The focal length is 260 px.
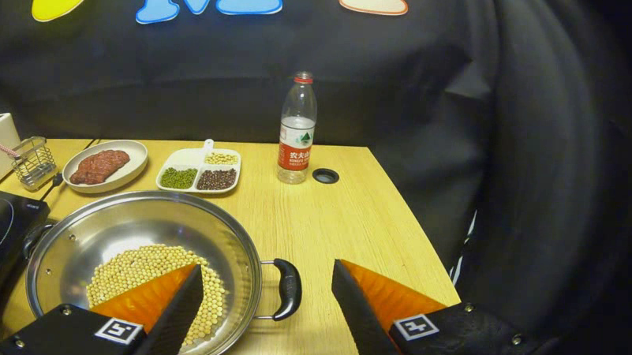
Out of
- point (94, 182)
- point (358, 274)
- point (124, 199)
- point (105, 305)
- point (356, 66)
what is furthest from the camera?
point (356, 66)

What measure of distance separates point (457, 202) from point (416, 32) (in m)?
0.540

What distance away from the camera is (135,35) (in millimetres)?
401

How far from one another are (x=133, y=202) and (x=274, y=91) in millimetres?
414

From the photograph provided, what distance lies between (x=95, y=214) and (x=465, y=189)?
0.857 meters

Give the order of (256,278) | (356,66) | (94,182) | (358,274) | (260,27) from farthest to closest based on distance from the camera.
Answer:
(356,66) > (260,27) > (94,182) > (256,278) > (358,274)

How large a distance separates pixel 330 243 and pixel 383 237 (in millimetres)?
88

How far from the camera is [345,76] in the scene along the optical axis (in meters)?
0.549

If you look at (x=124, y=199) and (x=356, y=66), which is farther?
(x=356, y=66)

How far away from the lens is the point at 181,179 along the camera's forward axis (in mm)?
430

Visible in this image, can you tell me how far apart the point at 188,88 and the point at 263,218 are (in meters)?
0.404

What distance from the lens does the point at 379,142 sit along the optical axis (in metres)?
0.657

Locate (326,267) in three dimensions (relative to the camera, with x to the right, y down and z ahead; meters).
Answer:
(0.018, 0.137, 0.326)

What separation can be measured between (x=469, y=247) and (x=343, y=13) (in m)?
0.810

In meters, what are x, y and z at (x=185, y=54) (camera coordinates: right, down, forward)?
(-0.290, -0.327, 0.465)

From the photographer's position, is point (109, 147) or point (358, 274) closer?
point (358, 274)

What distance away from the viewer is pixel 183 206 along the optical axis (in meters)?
0.300

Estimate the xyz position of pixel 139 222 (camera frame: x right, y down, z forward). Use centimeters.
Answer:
(-23.9, 7.6, 28.3)

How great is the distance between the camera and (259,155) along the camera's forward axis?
57.5 cm

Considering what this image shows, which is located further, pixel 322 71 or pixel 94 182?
pixel 322 71

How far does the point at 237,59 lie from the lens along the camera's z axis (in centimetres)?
49.7

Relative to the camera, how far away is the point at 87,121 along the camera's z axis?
0.506 meters

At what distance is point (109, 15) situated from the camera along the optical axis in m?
0.342
